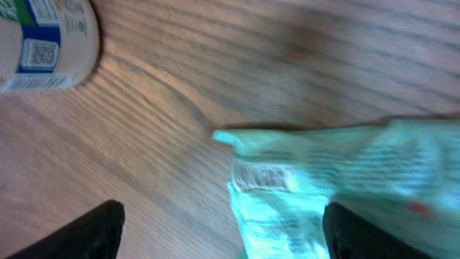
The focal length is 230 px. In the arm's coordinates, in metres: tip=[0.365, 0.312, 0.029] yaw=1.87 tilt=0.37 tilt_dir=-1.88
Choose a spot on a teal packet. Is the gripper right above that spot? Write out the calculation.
Teal packet: pixel (389, 165)
Spot straight below the gripper: (241, 189)
Error right in the image ≈ 0.063 m
Error up in the image ≈ 0.018 m
Image right, in the arm's axes = (cos(yaw), sin(yaw)) = (cos(1.87), sin(1.87)) = (-0.295, 0.956)
Image up, in the arm's axes = (-sin(yaw), cos(yaw)) = (-0.956, -0.295)
Move = error right * image right + error up * image up = 0.063 * (-0.295, 0.956) + 0.018 * (-0.956, -0.295) = (-0.036, 0.055) m
Target = tip + move = (0.365, 0.312) + (-0.036, 0.055) = (0.329, 0.367) m
Length of the move = sqrt((-0.036)^2 + 0.055^2) = 0.066 m
Lined up (within 0.02 m)? 0.066 >= 0.02, so no
